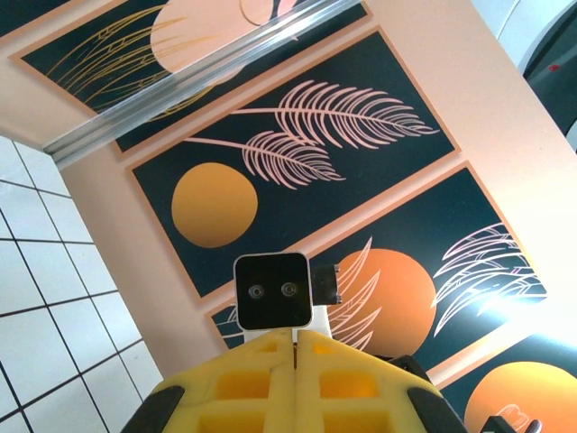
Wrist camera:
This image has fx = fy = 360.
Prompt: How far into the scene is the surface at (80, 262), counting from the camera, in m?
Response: About 0.593m.

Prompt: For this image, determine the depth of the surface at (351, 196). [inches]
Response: About 29.1in.

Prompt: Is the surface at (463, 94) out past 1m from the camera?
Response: Nope.

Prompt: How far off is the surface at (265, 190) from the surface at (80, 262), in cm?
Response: About 36.3cm.

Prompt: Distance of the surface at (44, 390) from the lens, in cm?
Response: About 39.4cm.

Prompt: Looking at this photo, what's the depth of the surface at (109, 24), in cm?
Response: About 54.8cm.

